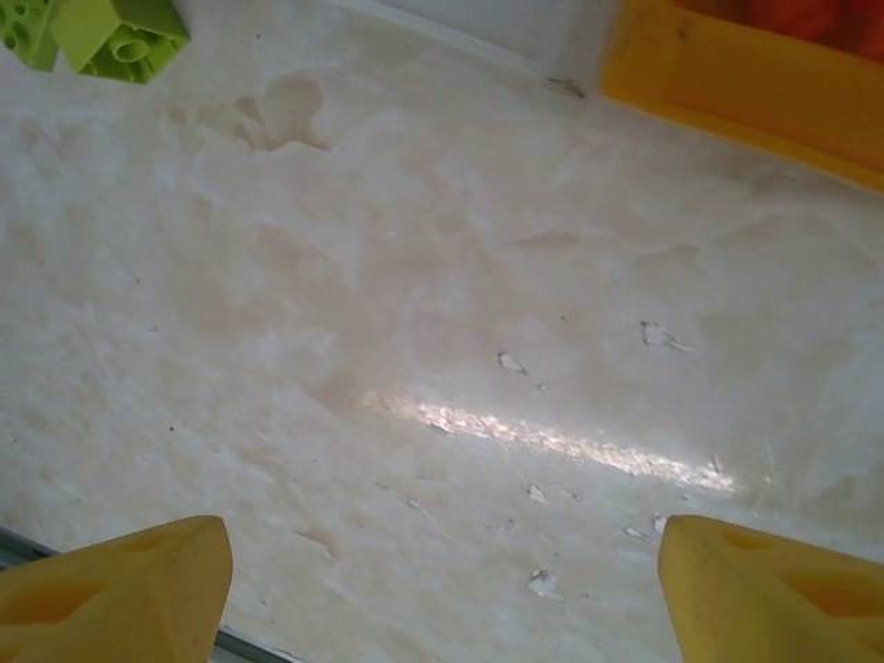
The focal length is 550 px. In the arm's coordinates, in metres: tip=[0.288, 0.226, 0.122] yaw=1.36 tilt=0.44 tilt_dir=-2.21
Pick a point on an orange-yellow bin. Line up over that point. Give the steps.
Orange-yellow bin: pixel (746, 83)
Going straight down, the gripper lands at: (567, 357)
Error right in the image ≈ 0.042 m
Error up in the image ≈ 0.082 m
Image right, in the arm's axes = (cos(yaw), sin(yaw)) = (cos(1.36), sin(1.36)) = (0.209, 0.978)
Image up, in the arm's axes = (-sin(yaw), cos(yaw)) = (-0.978, 0.209)
Move = error right × image right + error up × image up = 0.042 × (0.209, 0.978) + 0.082 × (-0.978, 0.209) = (-0.071, 0.058) m
Goal = tip + move = (0.288, 0.226) + (-0.071, 0.058) = (0.217, 0.284) m
Distance to move = √((-0.071)² + 0.058²) = 0.092 m
Already lined up (within 0.02 m)? 0.092 ≥ 0.02, so no
